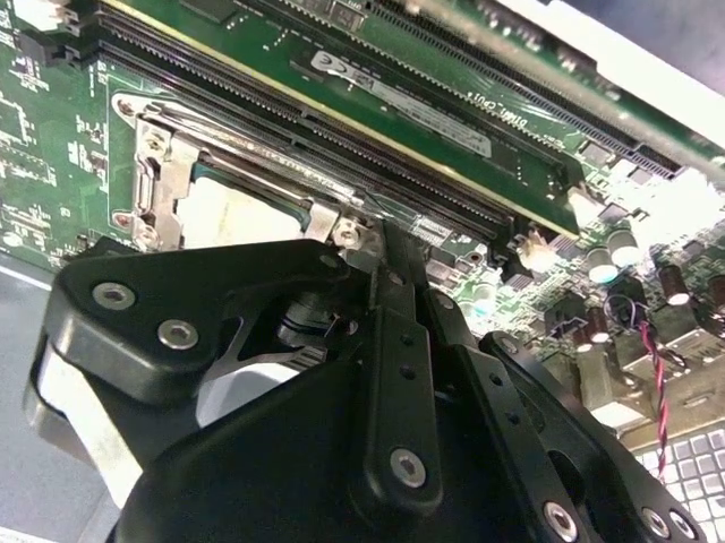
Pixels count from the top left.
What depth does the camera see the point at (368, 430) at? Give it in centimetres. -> 6.8 cm.
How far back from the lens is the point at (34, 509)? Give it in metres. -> 0.170 m.
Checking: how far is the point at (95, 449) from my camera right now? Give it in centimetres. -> 7.0 cm.
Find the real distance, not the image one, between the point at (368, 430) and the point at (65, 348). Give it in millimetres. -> 49 mm.
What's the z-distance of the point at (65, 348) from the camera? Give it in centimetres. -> 7.0 cm.
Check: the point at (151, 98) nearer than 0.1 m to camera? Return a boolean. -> False
